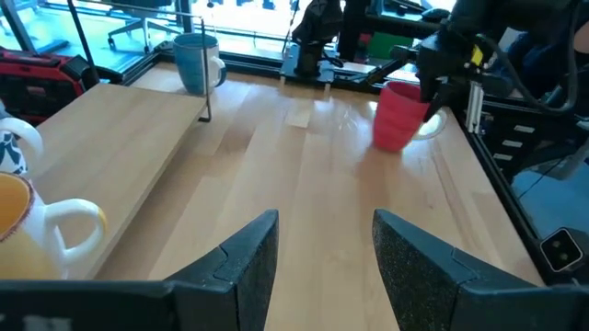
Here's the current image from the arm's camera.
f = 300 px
please estimate depth for the red mug at (401, 110)
Tell me briefly.
Close to 48.1 cm.

The red mug at (401, 110) is to the right of the end effector, true?
Yes.

